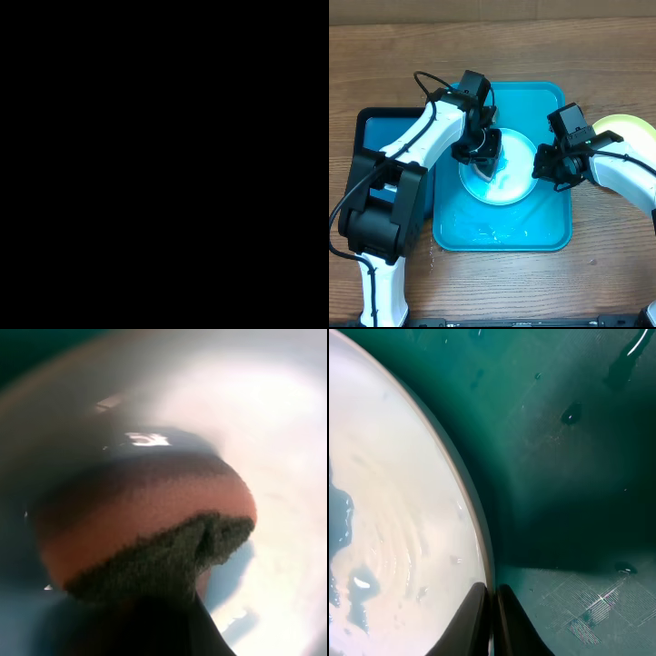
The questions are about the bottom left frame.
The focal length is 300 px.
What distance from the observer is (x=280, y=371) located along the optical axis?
0.081 metres

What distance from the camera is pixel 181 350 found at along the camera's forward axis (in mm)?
71

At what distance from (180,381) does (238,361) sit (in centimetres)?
1.6

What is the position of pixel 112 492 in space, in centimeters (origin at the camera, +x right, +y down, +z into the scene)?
(-1.3, 0.0, 7.6)

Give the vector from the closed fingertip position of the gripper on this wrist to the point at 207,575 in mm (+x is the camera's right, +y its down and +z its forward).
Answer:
(14, -6, 4)

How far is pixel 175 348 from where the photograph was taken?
0.233 feet

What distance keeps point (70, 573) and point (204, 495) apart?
1.60 inches

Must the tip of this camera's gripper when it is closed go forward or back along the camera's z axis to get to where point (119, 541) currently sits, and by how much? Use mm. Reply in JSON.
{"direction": "back", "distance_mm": 20}

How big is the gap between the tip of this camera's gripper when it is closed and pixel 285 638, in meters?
0.080

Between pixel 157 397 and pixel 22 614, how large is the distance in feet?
0.238

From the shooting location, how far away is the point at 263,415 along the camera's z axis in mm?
86

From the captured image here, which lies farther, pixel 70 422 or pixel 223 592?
pixel 223 592

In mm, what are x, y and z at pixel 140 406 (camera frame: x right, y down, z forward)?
(-6, -22, 75)

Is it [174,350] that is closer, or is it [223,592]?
[174,350]

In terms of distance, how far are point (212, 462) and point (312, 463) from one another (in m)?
0.040

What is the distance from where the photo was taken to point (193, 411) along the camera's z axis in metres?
0.079

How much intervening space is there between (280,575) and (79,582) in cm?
8.0

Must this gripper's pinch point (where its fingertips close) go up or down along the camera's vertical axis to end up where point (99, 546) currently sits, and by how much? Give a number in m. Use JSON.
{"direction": "up", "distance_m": 0.020}

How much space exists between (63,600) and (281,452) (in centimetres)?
8.2

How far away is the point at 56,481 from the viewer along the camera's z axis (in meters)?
0.076

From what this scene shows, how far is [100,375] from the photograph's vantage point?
0.069 m

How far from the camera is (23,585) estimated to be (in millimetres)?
83

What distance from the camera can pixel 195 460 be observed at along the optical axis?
8.3 centimetres

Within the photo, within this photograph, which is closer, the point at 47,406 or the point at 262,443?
the point at 47,406

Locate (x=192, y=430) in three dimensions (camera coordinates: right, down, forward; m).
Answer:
(0.008, -0.017, 0.082)
